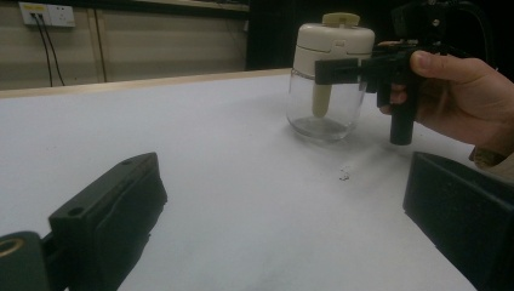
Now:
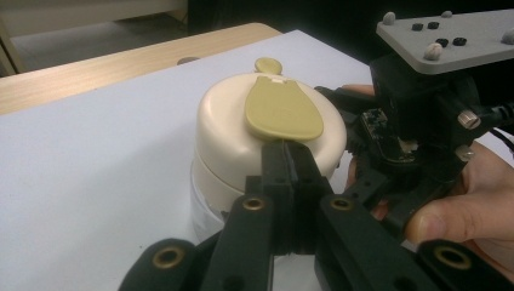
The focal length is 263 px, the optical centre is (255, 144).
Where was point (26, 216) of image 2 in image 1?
[187, 117]
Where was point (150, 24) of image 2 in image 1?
hidden
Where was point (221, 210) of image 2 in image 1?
[309, 81]
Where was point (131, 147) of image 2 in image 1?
[236, 102]
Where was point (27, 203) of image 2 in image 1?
[186, 113]
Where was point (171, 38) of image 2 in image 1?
hidden
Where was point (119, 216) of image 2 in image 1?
[236, 123]
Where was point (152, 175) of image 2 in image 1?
[251, 113]
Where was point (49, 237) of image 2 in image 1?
[200, 124]
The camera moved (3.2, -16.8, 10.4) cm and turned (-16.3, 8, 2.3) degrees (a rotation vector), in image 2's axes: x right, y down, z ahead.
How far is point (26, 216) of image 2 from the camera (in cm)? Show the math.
Same point in image 1: (187, 117)
Lens distortion: small
With the camera's turn undone = (187, 117) rotated by (16.3, -8, -2.3) degrees = (136, 37)
Shift in y = 37 - 216 = -179 px
Pixels from centre = 37 - 144 = -107 px
Depth = (focal length · move down - pixels from centre · move ahead) / shift = (263 · (-16.8) - (-107) · 10.4) / (-179) = (-4418.4 - (-1112.8)) / (-179) = -3305.6 / (-179) = 18.5 cm
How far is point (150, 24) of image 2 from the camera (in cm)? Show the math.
Same point in image 1: hidden, so can't triangulate
Estimated depth ≈ 177.6 cm
